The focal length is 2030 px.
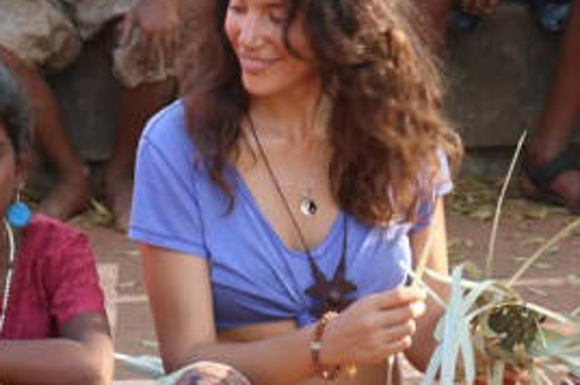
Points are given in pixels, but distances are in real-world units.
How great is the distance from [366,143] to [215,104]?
0.89 ft

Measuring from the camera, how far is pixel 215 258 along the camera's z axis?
11.4 ft

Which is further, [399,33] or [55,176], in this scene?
[55,176]

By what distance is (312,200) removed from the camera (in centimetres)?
353

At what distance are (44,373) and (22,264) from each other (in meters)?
0.29

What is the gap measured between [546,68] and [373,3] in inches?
119

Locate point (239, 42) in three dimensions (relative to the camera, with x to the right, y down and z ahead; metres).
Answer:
(-0.09, -0.25, 3.43)

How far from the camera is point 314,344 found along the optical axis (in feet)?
10.8

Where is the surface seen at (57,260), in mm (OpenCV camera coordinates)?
(-407, 119, 3549)

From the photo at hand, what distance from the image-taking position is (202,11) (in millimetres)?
3531

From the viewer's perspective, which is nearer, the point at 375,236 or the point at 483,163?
the point at 375,236

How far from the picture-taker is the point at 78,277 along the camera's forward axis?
353cm

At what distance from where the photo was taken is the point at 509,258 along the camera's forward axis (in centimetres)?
568

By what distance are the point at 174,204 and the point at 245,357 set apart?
303mm

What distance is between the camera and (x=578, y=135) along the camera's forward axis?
6.46m

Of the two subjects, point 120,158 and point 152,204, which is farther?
point 120,158

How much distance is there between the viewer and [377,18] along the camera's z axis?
3.45 meters

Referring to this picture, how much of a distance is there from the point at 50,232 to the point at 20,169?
0.41 ft

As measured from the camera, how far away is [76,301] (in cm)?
350

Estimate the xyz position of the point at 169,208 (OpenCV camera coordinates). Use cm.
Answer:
(-20, 3, 346)

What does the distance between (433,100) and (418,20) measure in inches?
6.1
